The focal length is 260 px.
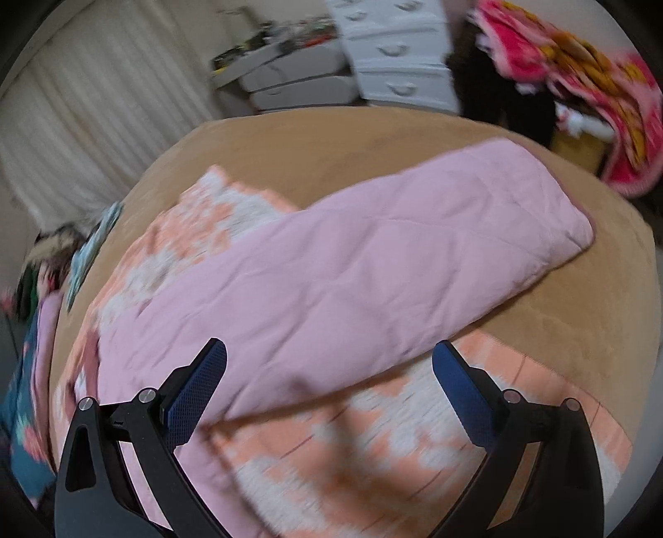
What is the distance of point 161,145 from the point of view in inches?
72.91

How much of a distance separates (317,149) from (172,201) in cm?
37.8

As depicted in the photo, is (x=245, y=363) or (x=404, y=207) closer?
(x=245, y=363)

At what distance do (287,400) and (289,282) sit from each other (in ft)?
0.255

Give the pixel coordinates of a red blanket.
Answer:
(579, 82)

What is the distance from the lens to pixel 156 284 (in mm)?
313

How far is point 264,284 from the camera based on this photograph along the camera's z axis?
6.85 inches

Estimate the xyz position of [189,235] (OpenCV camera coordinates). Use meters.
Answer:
(-0.211, -0.055, 0.339)

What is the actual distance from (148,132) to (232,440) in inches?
105.79

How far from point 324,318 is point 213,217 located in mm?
270

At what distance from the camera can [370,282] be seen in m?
0.157

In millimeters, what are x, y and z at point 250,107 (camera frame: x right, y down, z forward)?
(-850, -1778, 2239)

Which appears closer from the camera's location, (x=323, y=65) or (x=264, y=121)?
(x=264, y=121)

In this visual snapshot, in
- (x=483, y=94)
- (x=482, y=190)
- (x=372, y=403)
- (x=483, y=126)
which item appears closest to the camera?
(x=372, y=403)

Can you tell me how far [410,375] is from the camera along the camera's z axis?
0.456 feet

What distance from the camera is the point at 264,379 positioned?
0.136m

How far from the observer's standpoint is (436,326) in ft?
0.438

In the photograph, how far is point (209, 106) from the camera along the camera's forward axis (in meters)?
1.959
